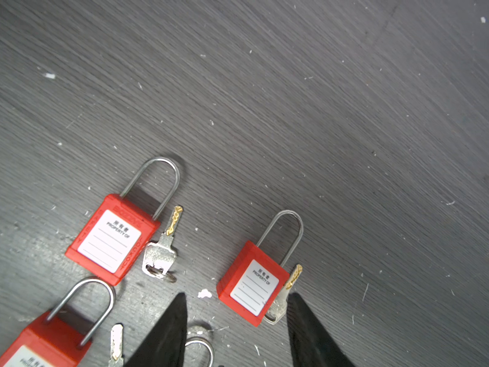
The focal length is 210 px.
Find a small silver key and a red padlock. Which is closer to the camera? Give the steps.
Small silver key: at (277, 309), depth ≈ 17.8 cm
Red padlock: at (106, 247), depth ≈ 13.7 cm
Compare the depths: 13.7 < 17.8
Closer: red padlock
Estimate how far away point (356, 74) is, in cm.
20.6
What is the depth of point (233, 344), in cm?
17.1
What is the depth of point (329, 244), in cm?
19.3
